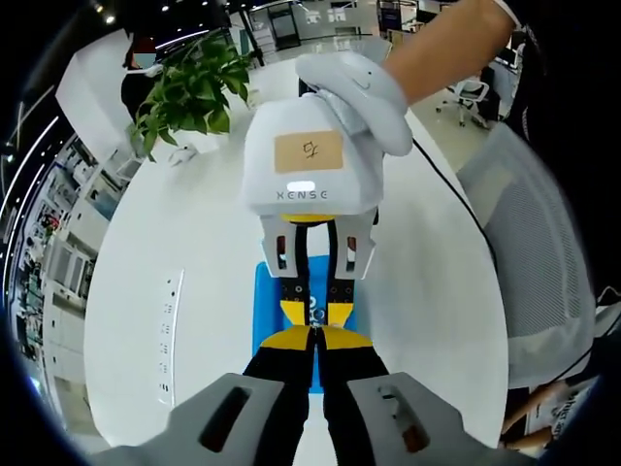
In this image, the depth of the spot at (163, 285) is roughly 13.3 inches.
Along the camera's viewing axis, the spot at (310, 193) is 2.9 inches out.
Looking through the camera, the spot at (337, 289) is about 6.3 inches away.
